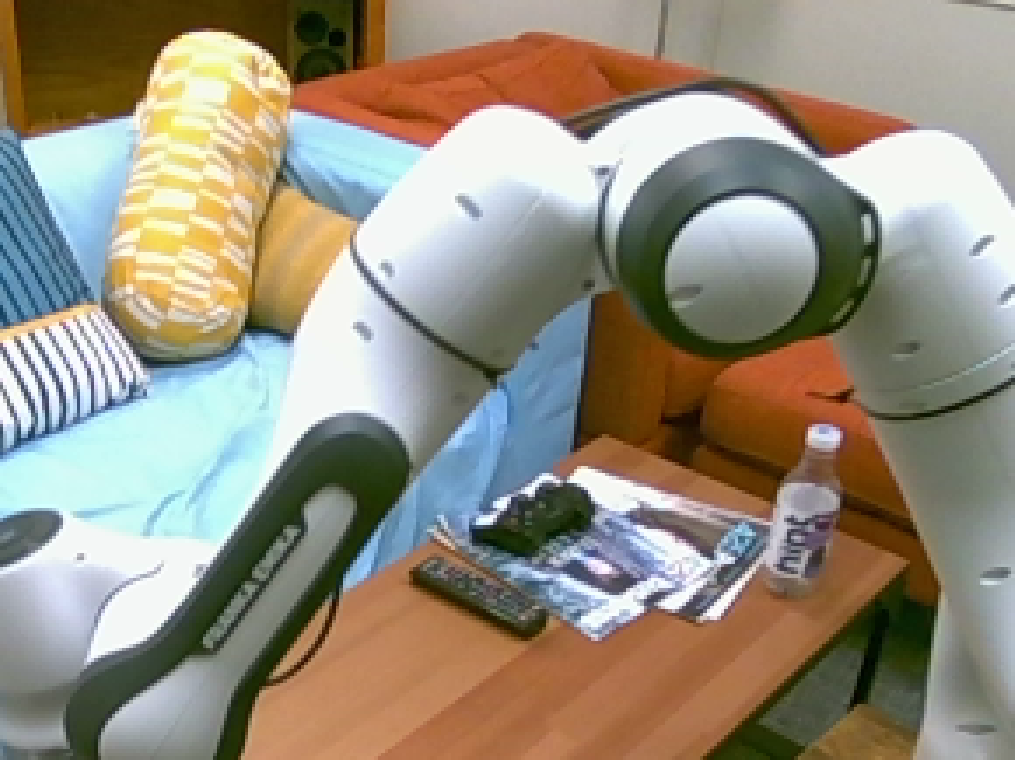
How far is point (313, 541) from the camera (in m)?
0.731
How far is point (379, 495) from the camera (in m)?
0.728
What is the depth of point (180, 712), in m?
0.751
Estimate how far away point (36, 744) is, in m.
0.858
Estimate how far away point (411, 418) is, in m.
0.733
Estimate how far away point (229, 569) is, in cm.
73.4
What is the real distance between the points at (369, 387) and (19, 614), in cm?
25.1
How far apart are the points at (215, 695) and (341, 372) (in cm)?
18.5
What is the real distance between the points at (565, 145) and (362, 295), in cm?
12.8
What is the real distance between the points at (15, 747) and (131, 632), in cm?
14.2
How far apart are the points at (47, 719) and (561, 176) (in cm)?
43.7
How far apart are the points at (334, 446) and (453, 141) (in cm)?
16.8
